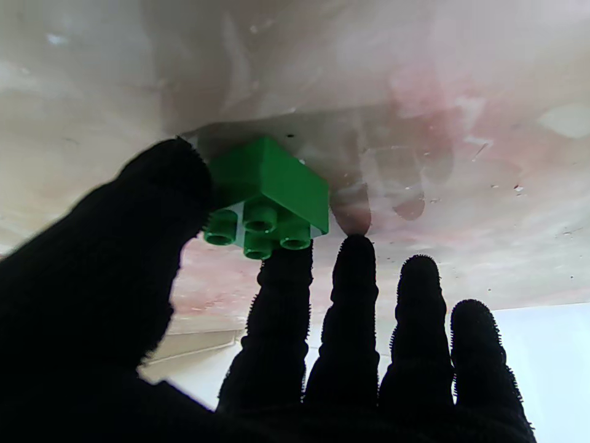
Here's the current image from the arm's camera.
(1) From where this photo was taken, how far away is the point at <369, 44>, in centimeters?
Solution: That's 7.5 cm.
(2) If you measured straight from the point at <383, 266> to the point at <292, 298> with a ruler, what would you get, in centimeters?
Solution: Roughly 10.3 cm.
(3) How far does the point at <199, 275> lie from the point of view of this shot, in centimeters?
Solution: 22.0 cm, roughly.
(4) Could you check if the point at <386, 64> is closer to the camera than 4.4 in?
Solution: yes
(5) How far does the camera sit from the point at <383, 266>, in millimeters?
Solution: I'd say 212 mm.
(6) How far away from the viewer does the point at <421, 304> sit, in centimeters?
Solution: It's 13.3 cm away.
